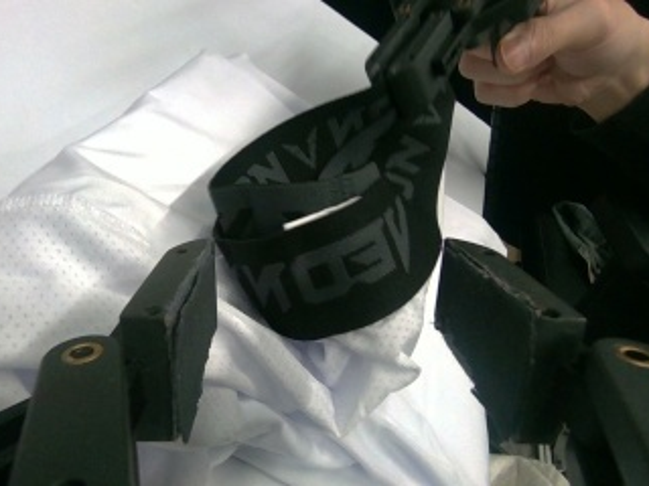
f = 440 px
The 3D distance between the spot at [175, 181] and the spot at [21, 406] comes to 13.2 cm.
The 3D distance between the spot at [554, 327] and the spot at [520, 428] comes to 1.9 cm.
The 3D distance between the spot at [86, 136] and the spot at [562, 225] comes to 99.6 cm.
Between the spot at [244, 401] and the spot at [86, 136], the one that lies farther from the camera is the spot at [86, 136].
